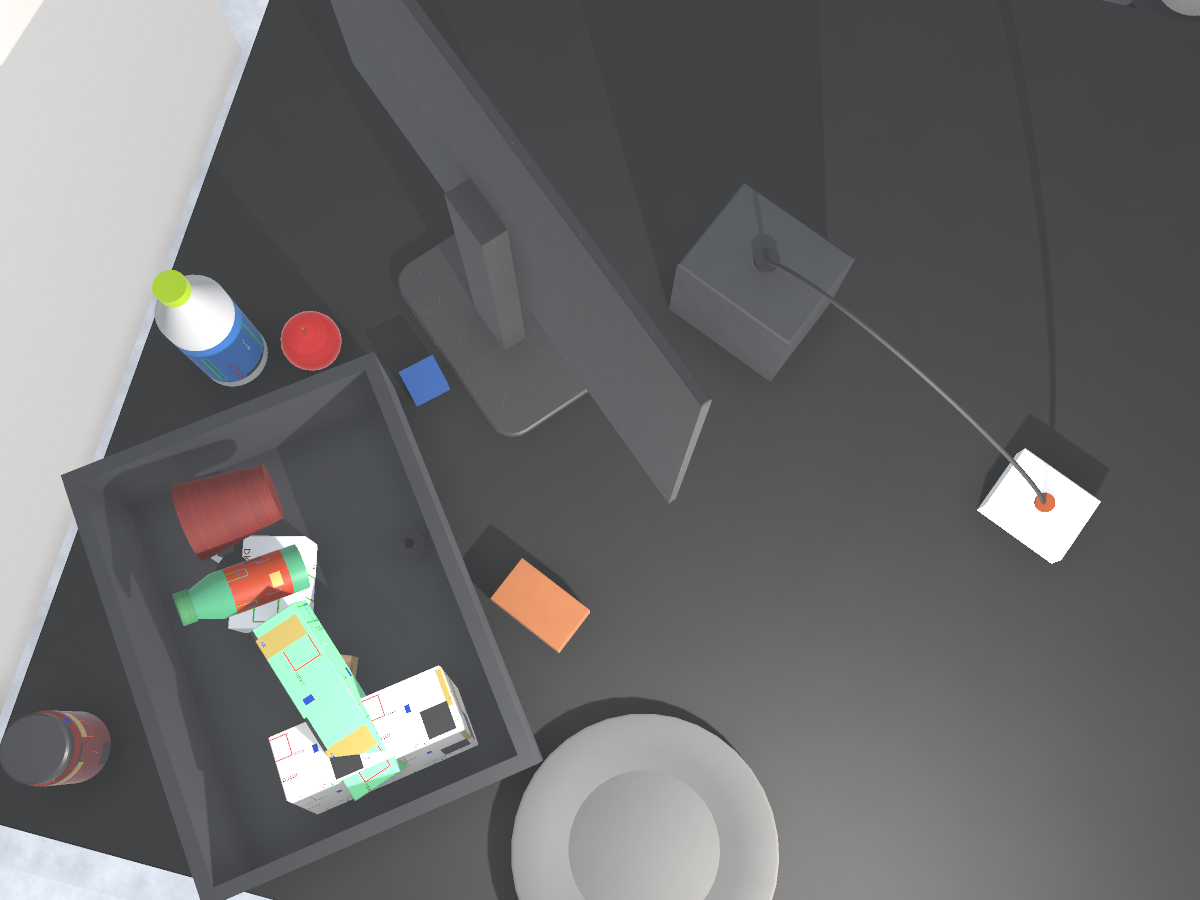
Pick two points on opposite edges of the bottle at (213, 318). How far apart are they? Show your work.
Actual size ≈ 6.4 cm
Endpoints: (182, 350), (232, 300)
Size in pixels = √((232 - 182)² + (350 - 300)²) = 71 px
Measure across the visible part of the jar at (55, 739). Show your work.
Actual size ≈ 6.3 cm
Endpoints: (55, 711), (55, 784)
Size in pixels = 784 - 711 = 73 px
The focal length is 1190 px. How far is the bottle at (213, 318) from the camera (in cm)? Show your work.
Distance from the camera = focal length · actual size / size in pixels = 1190 · 6.4 / 71 = 107.3 cm
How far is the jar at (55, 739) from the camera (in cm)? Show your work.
Distance from the camera = focal length · actual size / size in pixels = 1190 · 6.3 / 73 = 102.7 cm
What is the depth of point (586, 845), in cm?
111.2
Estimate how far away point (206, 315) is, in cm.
107.0
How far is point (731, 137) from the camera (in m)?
1.283
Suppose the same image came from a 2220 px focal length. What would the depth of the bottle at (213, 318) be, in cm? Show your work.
Distance from the camera = focal length · actual size / size in pixels = 2220 · 6.4 / 71 = 200.1 cm
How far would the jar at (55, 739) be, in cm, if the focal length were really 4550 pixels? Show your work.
Distance from the camera = focal length · actual size / size in pixels = 4550 · 6.3 / 73 = 392.7 cm
